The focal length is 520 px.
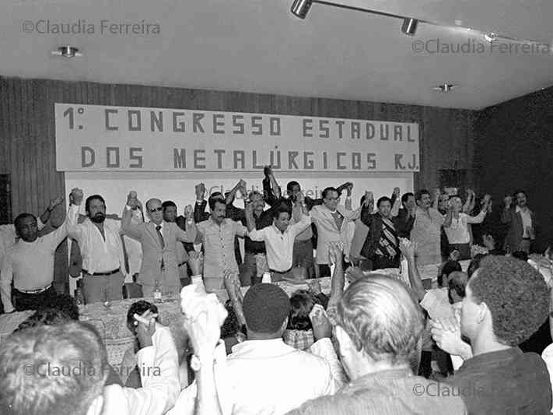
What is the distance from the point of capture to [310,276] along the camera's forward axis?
5.66m

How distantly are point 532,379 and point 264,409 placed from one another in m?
0.70

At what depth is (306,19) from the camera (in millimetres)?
4507

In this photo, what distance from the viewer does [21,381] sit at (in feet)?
2.96

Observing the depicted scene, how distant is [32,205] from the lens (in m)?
5.94

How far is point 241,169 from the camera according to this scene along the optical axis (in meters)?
6.92

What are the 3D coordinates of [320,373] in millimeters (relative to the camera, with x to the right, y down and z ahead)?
(130, 495, 1554)

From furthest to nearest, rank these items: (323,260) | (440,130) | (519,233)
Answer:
(440,130), (519,233), (323,260)

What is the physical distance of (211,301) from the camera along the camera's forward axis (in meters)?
1.03

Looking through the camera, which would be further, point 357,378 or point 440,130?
point 440,130

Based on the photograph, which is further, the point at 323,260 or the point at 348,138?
the point at 348,138

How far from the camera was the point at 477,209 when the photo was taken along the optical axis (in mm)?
8559

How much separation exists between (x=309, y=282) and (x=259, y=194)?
192 cm

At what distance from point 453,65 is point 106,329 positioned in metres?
4.92

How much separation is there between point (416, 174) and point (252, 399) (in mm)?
7446

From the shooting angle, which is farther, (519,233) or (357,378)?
(519,233)

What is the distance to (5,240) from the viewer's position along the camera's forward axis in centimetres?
546

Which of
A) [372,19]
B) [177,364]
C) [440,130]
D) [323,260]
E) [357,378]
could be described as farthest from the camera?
[440,130]

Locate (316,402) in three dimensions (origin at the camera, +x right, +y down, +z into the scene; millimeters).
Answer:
(70, 334, 894)

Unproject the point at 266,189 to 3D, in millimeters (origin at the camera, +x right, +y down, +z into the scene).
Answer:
(-123, -220, 6394)

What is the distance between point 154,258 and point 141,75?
231 cm

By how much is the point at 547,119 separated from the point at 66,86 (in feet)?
21.6

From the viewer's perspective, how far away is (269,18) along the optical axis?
4487 mm
